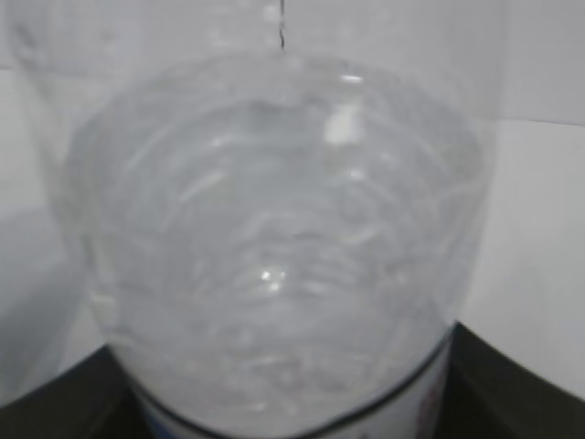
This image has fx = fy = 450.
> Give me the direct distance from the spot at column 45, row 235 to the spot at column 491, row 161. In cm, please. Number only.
39.2
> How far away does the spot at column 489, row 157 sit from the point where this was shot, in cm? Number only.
42.6
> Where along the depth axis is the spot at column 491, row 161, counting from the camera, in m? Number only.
0.425
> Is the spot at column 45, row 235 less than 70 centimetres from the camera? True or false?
True
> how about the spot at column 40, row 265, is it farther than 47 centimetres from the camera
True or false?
False
